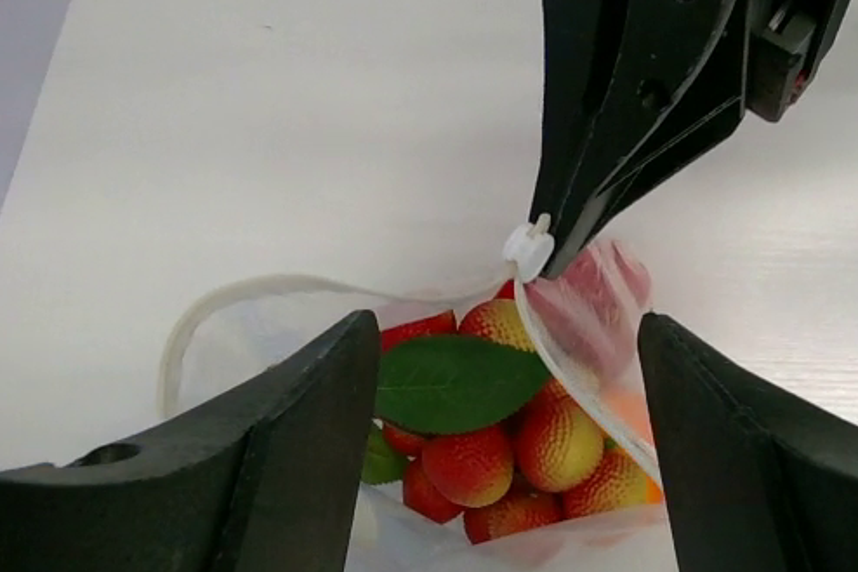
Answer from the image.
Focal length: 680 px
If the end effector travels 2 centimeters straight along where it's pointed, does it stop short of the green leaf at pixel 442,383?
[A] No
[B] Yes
[B] Yes
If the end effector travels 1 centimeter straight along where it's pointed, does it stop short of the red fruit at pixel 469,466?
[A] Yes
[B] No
[A] Yes
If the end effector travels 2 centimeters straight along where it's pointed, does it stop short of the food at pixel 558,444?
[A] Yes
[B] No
[A] Yes
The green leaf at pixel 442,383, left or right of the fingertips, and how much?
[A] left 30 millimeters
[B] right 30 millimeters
[A] left 30 millimeters
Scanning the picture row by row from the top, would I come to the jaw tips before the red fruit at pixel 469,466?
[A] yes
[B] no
[A] yes
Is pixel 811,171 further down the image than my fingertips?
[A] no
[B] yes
[A] no
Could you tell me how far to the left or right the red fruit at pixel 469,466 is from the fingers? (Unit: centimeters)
left 2.0 centimeters
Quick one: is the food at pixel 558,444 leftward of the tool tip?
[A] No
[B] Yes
[A] No
